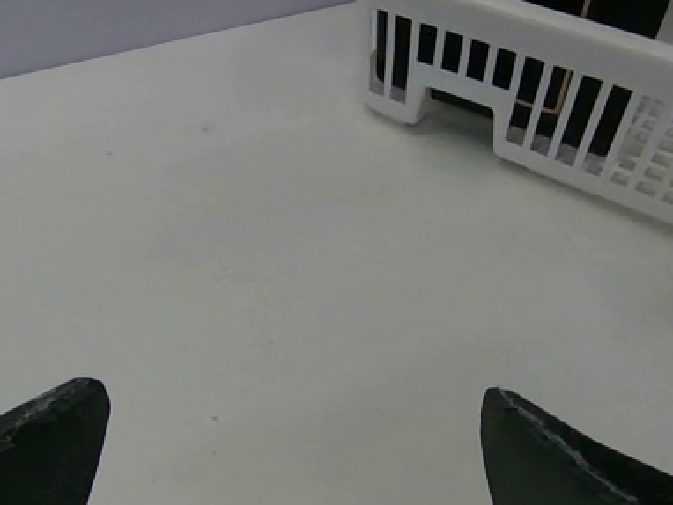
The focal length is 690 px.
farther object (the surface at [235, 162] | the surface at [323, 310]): surface at [235, 162]
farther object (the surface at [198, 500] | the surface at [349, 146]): surface at [349, 146]
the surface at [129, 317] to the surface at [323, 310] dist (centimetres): 12.9
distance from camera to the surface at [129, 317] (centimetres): 45.5
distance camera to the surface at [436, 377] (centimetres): 42.9
